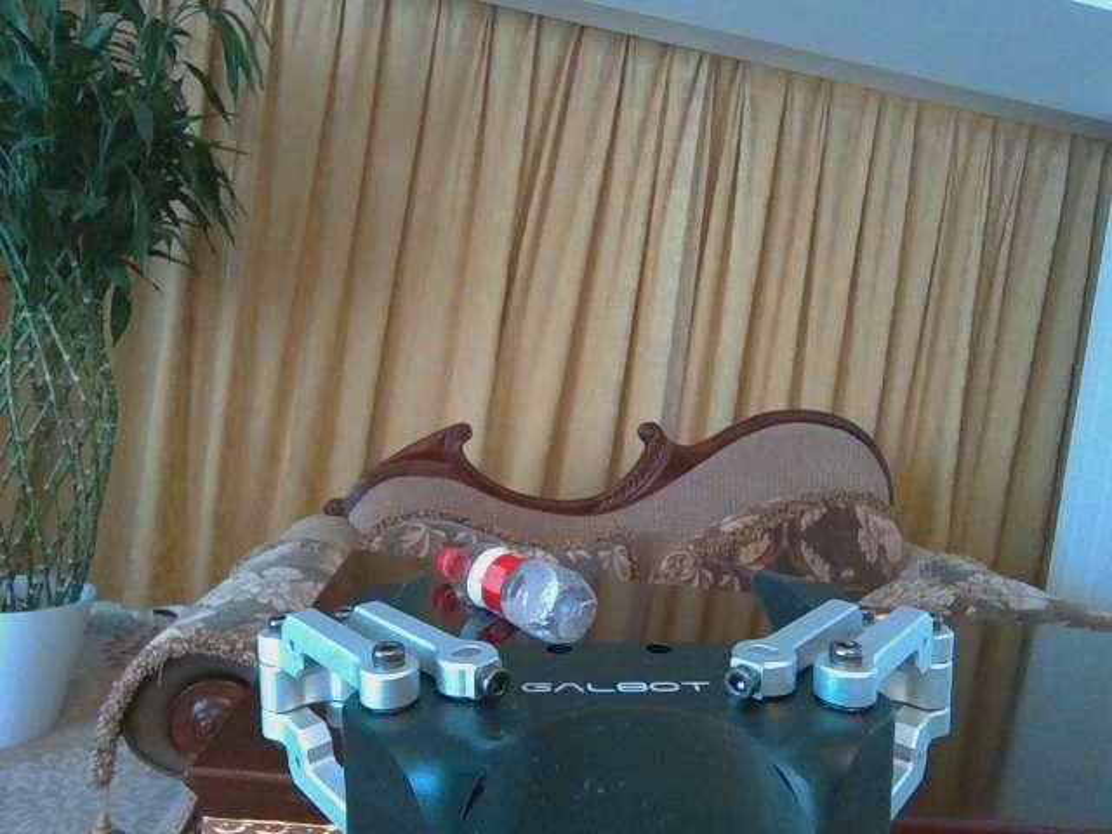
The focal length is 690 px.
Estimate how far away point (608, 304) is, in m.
2.52
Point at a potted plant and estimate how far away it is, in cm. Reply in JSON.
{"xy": [113, 174], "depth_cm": 161.9}
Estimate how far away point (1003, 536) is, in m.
2.83
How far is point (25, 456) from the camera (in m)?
1.76
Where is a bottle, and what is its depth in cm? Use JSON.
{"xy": [539, 595], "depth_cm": 58.5}
